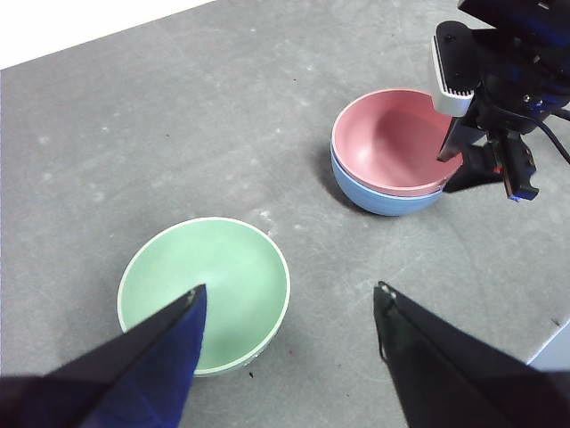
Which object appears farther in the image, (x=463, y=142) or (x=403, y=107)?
(x=403, y=107)

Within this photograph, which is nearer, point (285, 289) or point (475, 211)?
point (285, 289)

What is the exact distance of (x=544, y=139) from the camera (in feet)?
1.944

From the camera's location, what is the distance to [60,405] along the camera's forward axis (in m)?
0.061

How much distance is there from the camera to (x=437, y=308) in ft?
1.417

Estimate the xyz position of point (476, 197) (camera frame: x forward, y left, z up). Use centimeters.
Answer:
(52.3, -23.8, 2.2)

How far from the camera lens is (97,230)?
47.9 centimetres

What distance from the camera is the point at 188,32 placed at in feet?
2.441

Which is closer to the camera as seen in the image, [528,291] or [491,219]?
[528,291]

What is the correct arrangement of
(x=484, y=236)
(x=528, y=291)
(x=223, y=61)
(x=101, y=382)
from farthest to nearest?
(x=223, y=61) > (x=484, y=236) > (x=528, y=291) > (x=101, y=382)

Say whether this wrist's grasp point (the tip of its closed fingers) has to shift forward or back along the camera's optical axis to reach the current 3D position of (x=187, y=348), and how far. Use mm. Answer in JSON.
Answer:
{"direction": "back", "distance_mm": 22}

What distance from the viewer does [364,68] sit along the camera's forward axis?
69.0 cm

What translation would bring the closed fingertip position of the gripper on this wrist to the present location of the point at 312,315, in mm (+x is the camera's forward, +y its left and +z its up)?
(291, -21, -79)

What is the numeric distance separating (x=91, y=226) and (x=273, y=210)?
8.57 inches

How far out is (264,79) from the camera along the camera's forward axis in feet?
2.180

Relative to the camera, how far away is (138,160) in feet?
1.800

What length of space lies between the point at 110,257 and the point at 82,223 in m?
0.064

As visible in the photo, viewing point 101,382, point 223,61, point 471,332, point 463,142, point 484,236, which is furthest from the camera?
point 223,61

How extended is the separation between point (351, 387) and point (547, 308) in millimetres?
232

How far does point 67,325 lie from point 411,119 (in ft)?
1.483

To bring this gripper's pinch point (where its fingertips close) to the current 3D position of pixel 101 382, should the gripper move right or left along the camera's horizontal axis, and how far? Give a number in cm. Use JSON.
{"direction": "left", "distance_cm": 3.4}

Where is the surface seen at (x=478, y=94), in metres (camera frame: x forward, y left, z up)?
(0.328, -0.151, 0.096)

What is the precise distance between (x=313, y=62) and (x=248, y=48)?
0.399 ft

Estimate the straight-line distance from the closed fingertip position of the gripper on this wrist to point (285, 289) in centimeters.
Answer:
23.7

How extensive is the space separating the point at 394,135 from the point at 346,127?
7.5cm

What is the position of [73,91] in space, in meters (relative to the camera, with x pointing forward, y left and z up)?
(0.633, 0.340, 0.192)

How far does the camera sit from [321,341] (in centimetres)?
40.8
